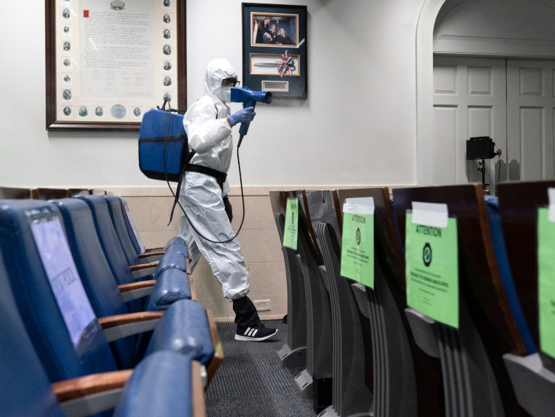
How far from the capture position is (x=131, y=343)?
1402mm

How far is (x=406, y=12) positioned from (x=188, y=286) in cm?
339

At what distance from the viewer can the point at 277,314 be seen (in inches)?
152

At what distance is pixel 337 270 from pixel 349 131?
2614 millimetres

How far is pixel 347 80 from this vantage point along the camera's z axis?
392cm

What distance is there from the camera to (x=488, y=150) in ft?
13.2

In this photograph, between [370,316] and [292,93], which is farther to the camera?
[292,93]

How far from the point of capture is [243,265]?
10.0ft

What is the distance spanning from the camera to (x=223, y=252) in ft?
9.94

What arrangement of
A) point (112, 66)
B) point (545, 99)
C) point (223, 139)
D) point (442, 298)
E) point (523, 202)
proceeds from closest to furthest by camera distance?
point (523, 202), point (442, 298), point (223, 139), point (112, 66), point (545, 99)

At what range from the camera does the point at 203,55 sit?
3.75 m

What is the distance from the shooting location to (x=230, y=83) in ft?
10.5

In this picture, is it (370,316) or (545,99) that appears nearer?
(370,316)

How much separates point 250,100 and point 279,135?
84 cm

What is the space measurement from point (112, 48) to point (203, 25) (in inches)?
25.6

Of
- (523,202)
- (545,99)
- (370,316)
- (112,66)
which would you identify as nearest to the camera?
(523,202)

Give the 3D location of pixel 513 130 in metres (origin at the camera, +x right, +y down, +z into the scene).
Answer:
(2.01, -0.66, 4.33)

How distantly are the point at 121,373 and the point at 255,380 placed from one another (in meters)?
1.63

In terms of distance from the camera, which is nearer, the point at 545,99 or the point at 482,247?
the point at 482,247

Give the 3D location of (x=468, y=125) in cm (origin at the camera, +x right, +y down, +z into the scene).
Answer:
(160, -69, 428)

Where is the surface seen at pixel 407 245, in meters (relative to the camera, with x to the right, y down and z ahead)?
(0.22, 0.06, 0.88)

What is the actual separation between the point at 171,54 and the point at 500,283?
3451mm

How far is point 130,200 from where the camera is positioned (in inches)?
144
